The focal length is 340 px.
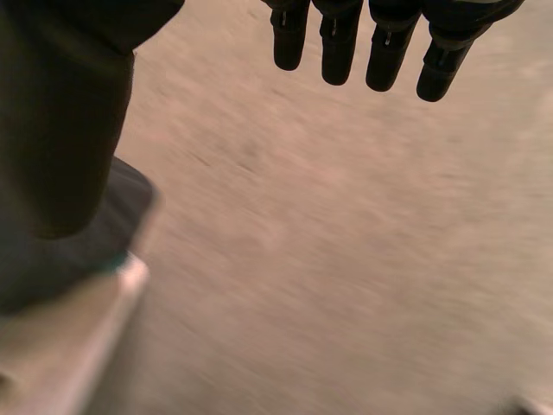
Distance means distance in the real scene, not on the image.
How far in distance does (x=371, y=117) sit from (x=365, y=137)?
0.039 metres

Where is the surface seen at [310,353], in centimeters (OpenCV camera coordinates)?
(8.0, 32.0, 73.2)

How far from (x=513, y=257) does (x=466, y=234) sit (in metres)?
0.143

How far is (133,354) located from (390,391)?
1.910 ft

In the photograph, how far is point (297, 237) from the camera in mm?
668

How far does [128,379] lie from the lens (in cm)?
67.7

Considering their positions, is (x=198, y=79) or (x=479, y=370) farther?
(x=479, y=370)

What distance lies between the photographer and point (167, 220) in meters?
0.621

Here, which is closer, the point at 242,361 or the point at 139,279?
the point at 139,279

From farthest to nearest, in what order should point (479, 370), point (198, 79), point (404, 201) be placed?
point (479, 370), point (404, 201), point (198, 79)

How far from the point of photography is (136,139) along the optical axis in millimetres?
582

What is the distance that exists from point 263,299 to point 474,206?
0.486 metres

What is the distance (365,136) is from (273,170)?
186mm

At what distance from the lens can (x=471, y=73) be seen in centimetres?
65.2

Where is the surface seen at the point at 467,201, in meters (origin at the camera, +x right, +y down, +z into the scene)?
(0.407, -0.006, 0.712)

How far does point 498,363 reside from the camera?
32.48 inches

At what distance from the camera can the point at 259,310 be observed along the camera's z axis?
690 mm

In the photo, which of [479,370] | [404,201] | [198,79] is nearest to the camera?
[198,79]

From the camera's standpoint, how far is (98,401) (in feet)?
2.220

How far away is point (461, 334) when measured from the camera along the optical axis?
787 millimetres

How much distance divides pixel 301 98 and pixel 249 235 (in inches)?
10.64

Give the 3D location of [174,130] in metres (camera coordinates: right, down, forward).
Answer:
(-0.170, -0.129, 0.589)
